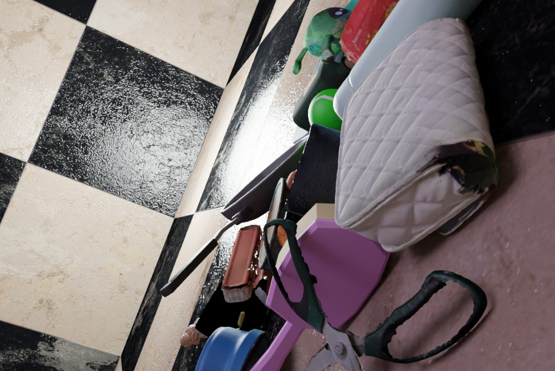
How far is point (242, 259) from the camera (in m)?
0.736
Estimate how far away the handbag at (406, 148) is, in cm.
48.1
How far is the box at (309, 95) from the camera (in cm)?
92.4
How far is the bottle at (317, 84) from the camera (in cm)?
79.7
